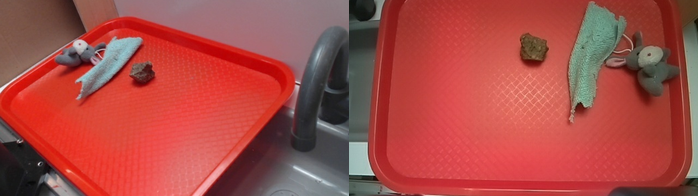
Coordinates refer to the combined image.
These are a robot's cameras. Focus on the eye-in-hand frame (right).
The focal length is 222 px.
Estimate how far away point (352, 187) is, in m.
0.298
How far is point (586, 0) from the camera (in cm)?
28.9
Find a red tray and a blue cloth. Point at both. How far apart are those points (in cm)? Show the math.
Red tray: at (510, 173), depth ≈ 27.5 cm
Blue cloth: at (593, 52), depth ≈ 25.9 cm
Offset in the image plane ≈ 17.6 cm
Depth offset = 27.5 − 25.9 = 1.6 cm
Total distance = √(offset in the image plane² + depth offset²) = √(17.6² + 1.6²) = 17.7 cm
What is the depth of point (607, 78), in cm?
28.0
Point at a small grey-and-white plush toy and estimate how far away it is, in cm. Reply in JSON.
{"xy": [649, 67], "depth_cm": 24.6}
